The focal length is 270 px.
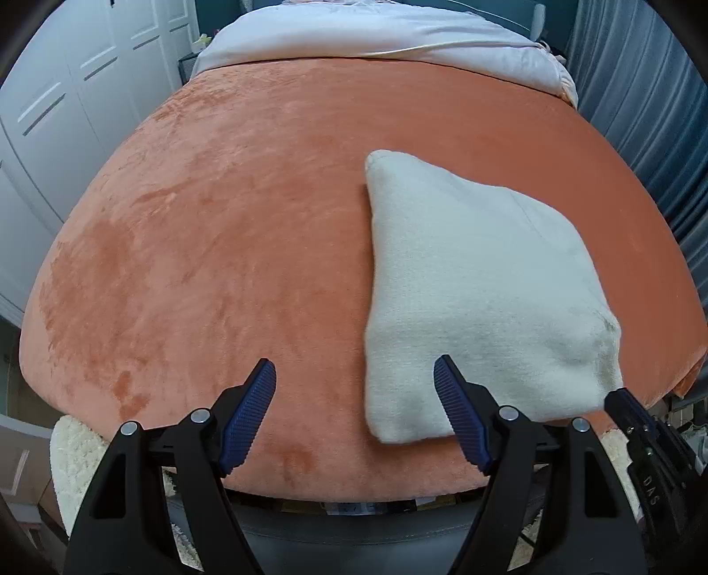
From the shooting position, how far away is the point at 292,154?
1.156ft

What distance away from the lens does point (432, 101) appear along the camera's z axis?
49.4 centimetres

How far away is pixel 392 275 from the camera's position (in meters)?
0.20

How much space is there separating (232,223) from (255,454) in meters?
0.24

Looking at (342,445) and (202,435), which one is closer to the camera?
(202,435)

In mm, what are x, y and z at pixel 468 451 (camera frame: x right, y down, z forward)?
(38, 54, 73)

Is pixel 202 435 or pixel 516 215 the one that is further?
pixel 516 215

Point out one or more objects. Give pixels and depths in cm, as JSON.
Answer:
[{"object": "orange bed cover", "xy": [199, 248], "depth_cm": 26.0}]

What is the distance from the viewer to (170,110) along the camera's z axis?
1.483ft

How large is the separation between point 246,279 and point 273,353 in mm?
78

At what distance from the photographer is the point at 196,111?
17.24 inches

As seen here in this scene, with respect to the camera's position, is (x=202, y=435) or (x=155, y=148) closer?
(x=202, y=435)

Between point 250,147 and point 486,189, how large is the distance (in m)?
0.34

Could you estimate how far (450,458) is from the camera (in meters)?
0.19

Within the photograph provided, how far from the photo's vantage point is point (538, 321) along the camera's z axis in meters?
0.17

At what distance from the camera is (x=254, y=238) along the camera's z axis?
27.0 centimetres

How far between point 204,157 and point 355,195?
0.26 meters

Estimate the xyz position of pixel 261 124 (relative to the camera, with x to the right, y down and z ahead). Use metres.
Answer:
(-0.165, -0.291, 0.399)
